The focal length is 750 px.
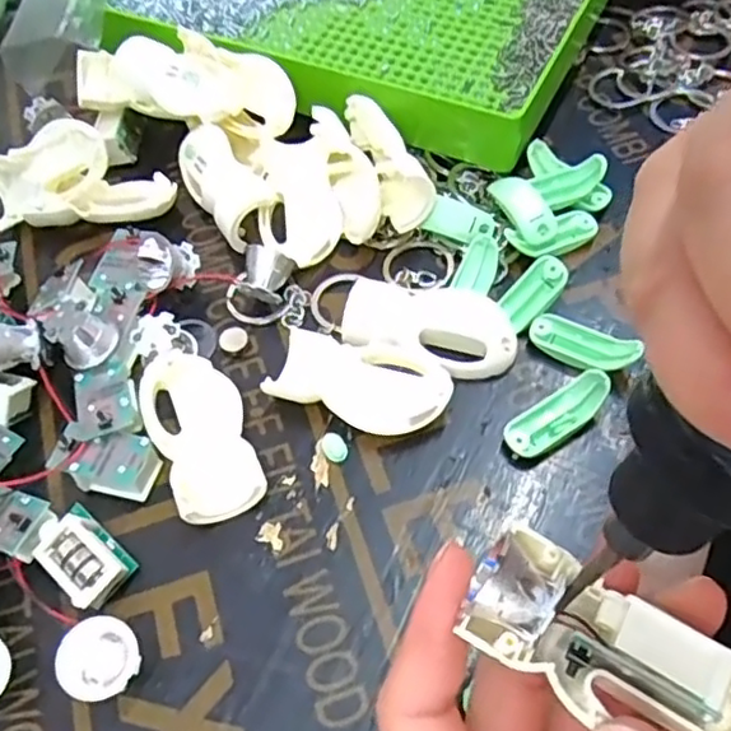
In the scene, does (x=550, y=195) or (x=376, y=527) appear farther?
(x=550, y=195)

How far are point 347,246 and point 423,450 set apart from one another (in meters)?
0.10

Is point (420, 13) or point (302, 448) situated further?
point (420, 13)

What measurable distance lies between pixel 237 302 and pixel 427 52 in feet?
0.54

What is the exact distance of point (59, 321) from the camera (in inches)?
10.94

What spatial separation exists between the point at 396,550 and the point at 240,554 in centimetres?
5.4

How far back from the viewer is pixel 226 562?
0.843ft

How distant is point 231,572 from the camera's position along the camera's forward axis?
25.5 cm

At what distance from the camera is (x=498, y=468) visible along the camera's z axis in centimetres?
26.8

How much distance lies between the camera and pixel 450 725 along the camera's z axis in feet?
0.58

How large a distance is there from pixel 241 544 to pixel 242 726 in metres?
0.06

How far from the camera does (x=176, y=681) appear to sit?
237 millimetres

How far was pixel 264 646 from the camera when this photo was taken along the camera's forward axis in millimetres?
241

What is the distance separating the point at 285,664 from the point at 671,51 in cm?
33.1

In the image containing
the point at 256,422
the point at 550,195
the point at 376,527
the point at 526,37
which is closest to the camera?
the point at 376,527

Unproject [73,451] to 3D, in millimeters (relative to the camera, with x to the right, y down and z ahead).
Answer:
(-103, 30, 266)

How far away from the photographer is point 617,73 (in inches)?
14.59

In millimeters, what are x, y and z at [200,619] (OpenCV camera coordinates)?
(-54, 83, 247)

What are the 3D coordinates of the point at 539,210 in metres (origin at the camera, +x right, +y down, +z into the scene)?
(0.072, -0.064, 0.313)

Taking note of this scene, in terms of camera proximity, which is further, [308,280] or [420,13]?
[420,13]

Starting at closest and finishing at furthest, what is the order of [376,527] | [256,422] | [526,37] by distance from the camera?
[376,527], [256,422], [526,37]

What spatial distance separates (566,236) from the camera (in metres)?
0.32
